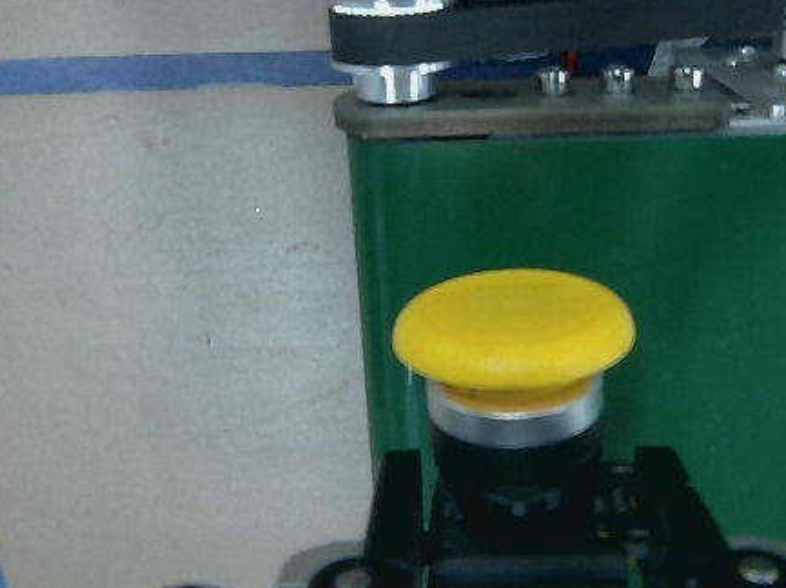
For the fingers to line up with the yellow button located at x=498, y=329, the hand should shift 0.6 centimeters to the left.
The scene depth at the yellow button located at x=498, y=329 is 13.8 centimeters.
